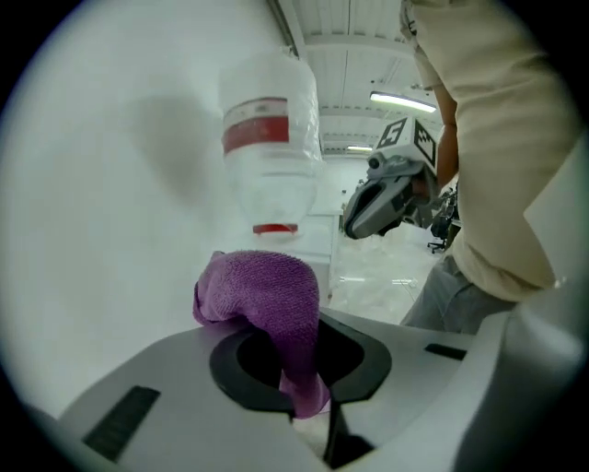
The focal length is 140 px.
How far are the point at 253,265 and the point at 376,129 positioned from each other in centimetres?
526.7

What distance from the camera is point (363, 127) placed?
333.6 centimetres

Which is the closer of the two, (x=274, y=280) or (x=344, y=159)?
(x=274, y=280)

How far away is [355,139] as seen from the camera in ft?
13.42

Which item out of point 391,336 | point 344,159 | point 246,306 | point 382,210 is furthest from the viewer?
point 344,159

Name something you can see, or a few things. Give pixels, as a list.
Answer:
- lit strip light (401,100)
- panelled ceiling (351,55)
- plain white wall (109,185)

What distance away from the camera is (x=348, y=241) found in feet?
9.85

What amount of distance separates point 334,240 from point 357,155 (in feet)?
18.14

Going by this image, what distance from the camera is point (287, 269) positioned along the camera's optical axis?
0.08m

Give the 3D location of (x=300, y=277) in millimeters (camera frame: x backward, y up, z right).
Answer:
(-81, -25, 3)

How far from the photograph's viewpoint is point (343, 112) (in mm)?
2547

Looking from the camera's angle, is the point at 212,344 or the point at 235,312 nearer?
the point at 212,344

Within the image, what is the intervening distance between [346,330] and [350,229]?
5.34 inches

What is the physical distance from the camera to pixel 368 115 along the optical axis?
8.060 ft

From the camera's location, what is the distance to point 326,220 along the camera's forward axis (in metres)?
1.45

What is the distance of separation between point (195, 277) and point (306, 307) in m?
0.42

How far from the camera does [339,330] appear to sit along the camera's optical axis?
0.227 feet

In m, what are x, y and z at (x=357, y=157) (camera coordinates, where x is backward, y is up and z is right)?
(-5.184, 3.408, 2.686)
